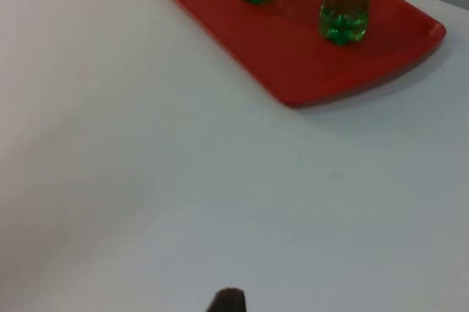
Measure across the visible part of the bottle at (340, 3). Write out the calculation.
True span ≈ 5.6 cm
Edges: (322, 1), (368, 6)
Apparent span = √((368 − 322)² + (6 − 1)²) = 46 px
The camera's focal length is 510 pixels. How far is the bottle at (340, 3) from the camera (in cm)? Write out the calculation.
Distance = focal length × true span ÷ apparent span = 510 × 5.6 ÷ 46 = 62.1 cm
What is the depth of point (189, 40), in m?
0.677
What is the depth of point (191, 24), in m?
0.703
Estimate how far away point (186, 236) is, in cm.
47.3
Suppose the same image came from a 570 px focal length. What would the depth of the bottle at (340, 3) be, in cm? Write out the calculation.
Distance = focal length × true span ÷ apparent span = 570 × 5.6 ÷ 46 = 69.4 cm
